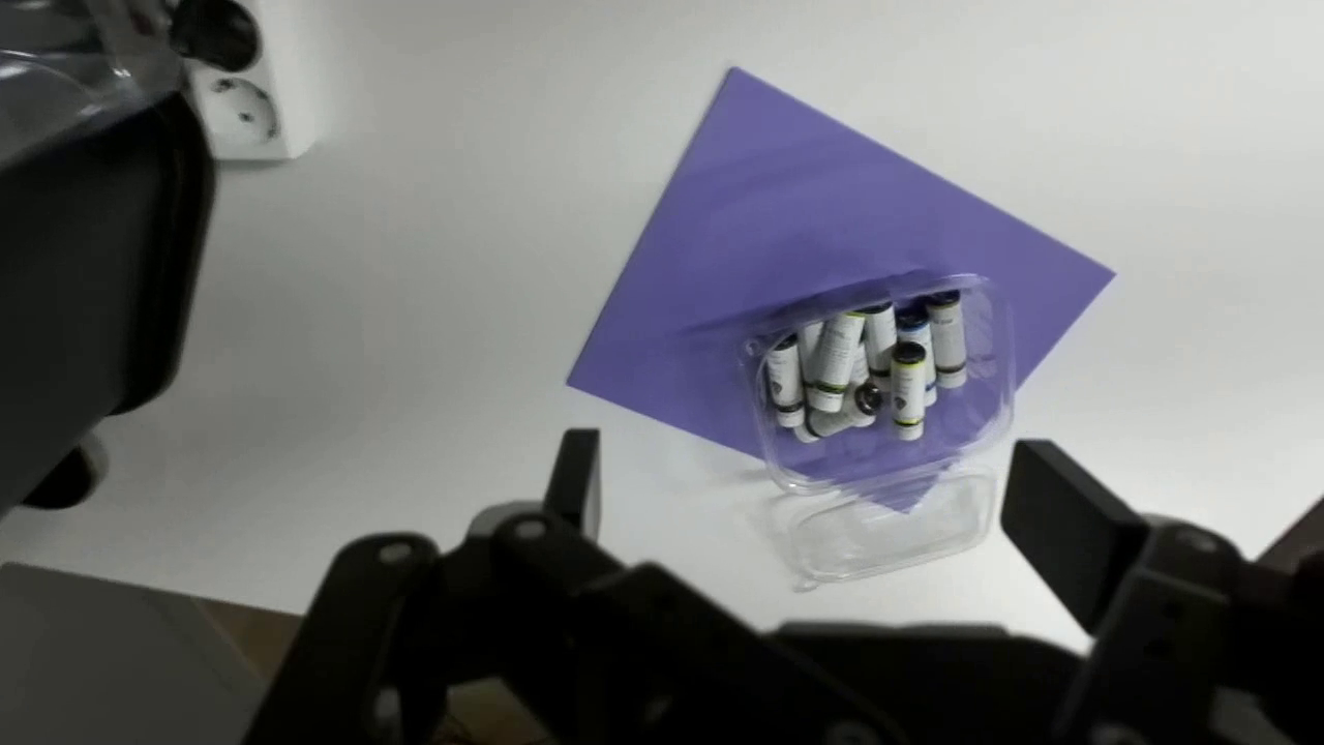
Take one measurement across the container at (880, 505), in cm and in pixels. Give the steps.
Real span ≈ 20.6 cm
Edges: (760, 443), (1013, 414)
Apparent span = √((1013 - 760)² + (443 - 414)²) = 255 px
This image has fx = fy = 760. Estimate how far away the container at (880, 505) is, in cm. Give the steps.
Depth = focal length × real span / apparent span = 760 × 20.6 / 255 = 61.4 cm
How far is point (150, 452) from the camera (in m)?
0.604
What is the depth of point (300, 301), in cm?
53.6
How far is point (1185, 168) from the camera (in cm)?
51.0
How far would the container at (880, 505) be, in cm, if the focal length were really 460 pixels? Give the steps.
Depth = focal length × real span / apparent span = 460 × 20.6 / 255 = 37.2 cm
